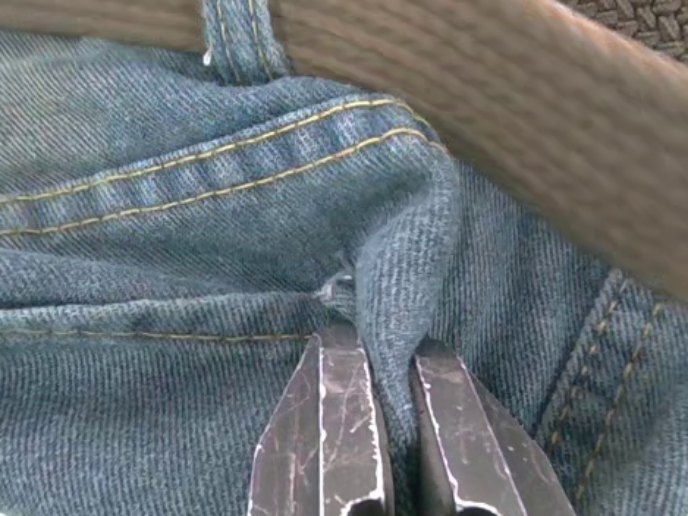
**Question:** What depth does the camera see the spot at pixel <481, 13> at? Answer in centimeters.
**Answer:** 8.1 centimeters.

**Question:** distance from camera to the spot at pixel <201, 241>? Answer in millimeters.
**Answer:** 104 millimeters.

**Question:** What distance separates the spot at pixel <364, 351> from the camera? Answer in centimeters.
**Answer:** 7.9 centimeters.

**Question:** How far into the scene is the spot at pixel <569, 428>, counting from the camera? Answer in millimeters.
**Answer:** 92 millimeters.

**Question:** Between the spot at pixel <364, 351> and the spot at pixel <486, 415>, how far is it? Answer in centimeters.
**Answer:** 1.8 centimeters.

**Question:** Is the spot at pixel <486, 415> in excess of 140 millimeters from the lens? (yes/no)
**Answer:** No.

